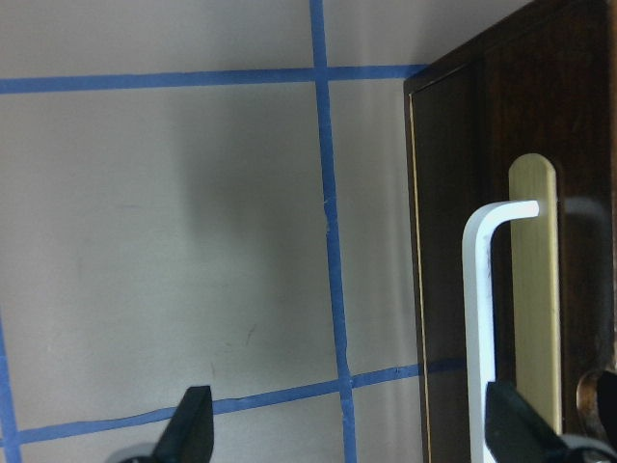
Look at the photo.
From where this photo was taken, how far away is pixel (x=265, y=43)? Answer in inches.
Somewhere near 13.2 in.
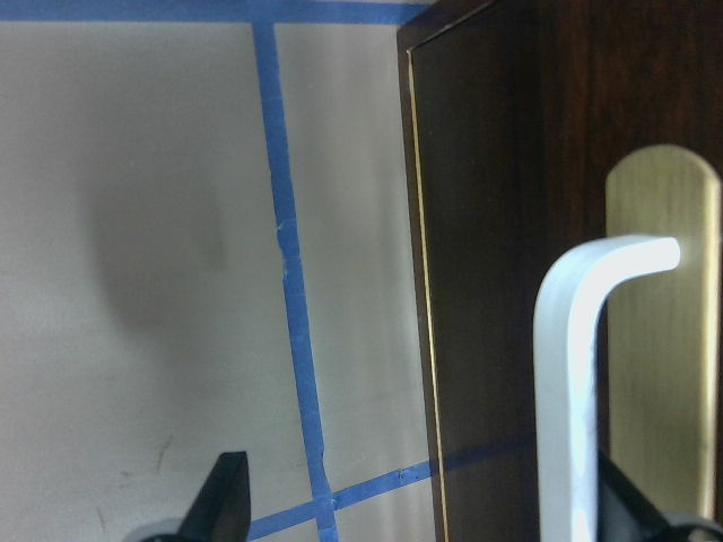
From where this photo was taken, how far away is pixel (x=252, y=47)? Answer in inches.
Somewhere near 9.4 in.
